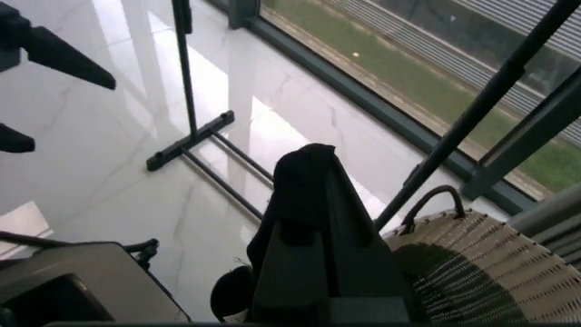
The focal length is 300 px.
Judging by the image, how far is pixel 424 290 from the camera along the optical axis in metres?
0.768
